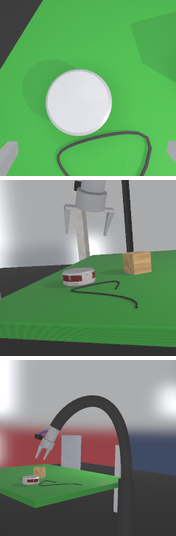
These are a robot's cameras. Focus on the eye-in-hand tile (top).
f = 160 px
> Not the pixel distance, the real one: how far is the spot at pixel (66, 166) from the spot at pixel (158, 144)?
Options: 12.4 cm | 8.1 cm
12.4 cm
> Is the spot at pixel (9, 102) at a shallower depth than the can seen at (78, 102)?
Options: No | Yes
No
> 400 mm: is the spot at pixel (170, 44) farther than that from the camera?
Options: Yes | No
No
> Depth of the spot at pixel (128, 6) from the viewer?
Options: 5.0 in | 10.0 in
10.0 in
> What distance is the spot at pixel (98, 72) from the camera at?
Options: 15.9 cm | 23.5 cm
23.5 cm
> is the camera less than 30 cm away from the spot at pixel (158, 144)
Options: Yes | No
Yes
